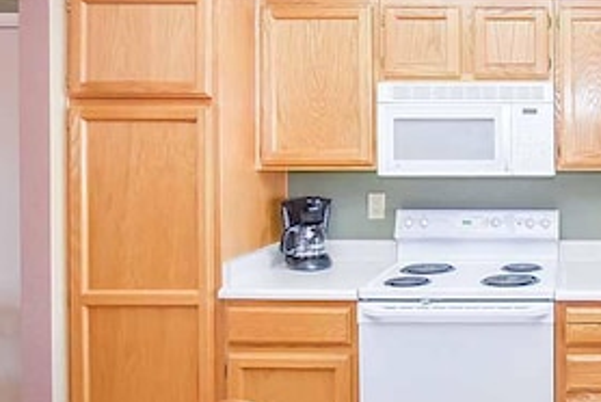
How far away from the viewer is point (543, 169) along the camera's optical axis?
12.1ft

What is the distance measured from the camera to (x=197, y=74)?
3424mm

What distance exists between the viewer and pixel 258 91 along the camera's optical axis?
12.5ft

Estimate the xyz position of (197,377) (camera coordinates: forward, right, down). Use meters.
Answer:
(3.46, -0.37, 0.65)

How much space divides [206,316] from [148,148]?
642 mm

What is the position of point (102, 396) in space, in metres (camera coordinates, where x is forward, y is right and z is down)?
(3.51, -0.72, 0.72)

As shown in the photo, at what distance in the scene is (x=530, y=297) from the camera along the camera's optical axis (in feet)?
10.8

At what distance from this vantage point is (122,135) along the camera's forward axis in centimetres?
349

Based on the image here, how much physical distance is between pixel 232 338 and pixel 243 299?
0.15 meters

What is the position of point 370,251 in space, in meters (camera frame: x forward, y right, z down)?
(4.10, 0.31, 0.22)

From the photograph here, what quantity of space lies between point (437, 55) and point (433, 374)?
1271 millimetres

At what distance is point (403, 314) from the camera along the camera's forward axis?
11.0 feet

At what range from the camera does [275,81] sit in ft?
12.5

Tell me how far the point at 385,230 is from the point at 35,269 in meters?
1.47

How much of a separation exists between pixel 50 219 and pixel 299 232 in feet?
3.23

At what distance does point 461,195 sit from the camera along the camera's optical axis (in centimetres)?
406

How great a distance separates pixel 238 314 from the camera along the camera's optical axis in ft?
11.3

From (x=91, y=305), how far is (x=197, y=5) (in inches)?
45.2
